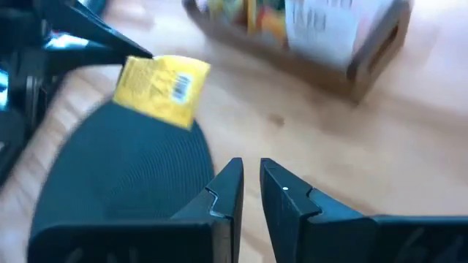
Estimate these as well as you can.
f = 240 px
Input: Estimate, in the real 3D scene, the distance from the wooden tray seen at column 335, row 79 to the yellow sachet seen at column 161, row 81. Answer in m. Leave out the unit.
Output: 0.171
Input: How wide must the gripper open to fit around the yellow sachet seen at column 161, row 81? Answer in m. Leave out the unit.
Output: 0.062
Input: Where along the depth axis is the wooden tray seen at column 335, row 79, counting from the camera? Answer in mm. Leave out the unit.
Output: 244
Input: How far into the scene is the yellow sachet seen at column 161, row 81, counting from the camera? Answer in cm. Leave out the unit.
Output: 19.2
